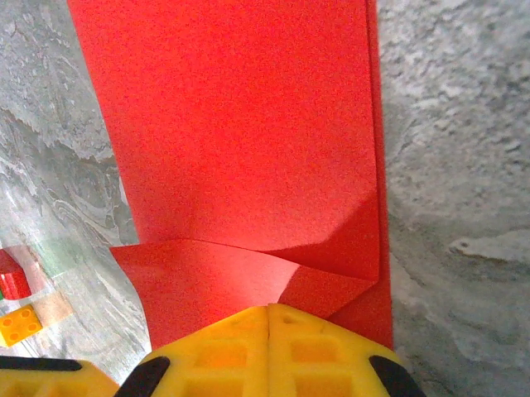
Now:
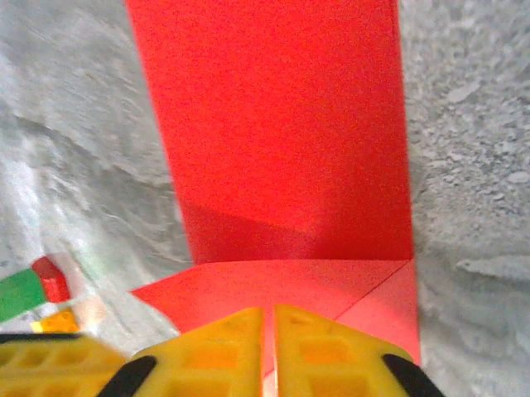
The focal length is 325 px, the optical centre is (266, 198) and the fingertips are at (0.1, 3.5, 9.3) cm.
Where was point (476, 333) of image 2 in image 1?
[475, 337]
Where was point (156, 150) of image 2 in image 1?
[95, 118]
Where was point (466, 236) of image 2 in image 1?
[464, 206]
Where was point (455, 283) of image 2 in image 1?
[448, 270]
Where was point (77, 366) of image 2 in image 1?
out of view
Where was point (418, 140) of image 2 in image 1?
[400, 71]
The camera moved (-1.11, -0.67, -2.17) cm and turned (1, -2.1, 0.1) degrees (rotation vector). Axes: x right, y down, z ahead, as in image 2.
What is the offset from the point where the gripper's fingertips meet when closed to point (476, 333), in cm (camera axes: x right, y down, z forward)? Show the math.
In image 1: (475, 337)
Lens distortion: small
Without the rotation = (475, 337) rotated by (-1, 2.1, -0.1) degrees = (494, 347)
Disparity in x = 494 − 476 = 18 px
Pixels from centre = 494 − 266 = 228 px
Depth = (focal length × move right − pixels from centre × move ahead) / disparity = (325 × (-1.11) − 228 × (-2.17)) / 18 = (-360.75 − (-494.76)) / 18 = 134.01 / 18 = 7.4 cm
Right of the camera = (x − centre x) × depth / focal length = (476 − 266) × 7.4 / 325 = 4.8 cm
Down from the camera = (y − centre y) × depth / focal length = (333 − 198) × 7.4 / 325 = 3.1 cm
From the fingertips = (right, down, depth) − fingertips = (4.8, 3.1, 7.4) − (0.1, 3.5, 9.3) = (4.7, -0.4, -1.9) cm
If I closed now, would that point be between the fingertips? maybe
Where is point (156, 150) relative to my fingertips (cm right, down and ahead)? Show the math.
In image 1: (95, 118)
Lens distortion: small
Without the rotation = (95, 118) rotated by (-1, 2.1, -0.1) degrees = (110, 126)
Disparity in x = 110 − 156 = -46 px
Pixels from centre = 110 − 266 = -156 px
Depth = (focal length × move right − pixels from centre × move ahead) / disparity = (325 × (-1.11) − (-156) × (-2.17)) / (-46) = (-360.75 − 338.52) / (-46) = -699.27 / (-46) = 15.2 cm
Right of the camera = (x − centre x) × depth / focal length = (156 − 266) × 15.2 / 325 = -5.1 cm
Down from the camera = (y − centre y) × depth / focal length = (150 − 198) × 15.2 / 325 = -2.2 cm
From the fingertips = (right, down, depth) − fingertips = (-5.1, -2.2, 15.2) − (0.1, 3.5, 9.3) = (-5.2, -5.7, 5.9) cm
If I closed now, would that point be between the fingertips? no
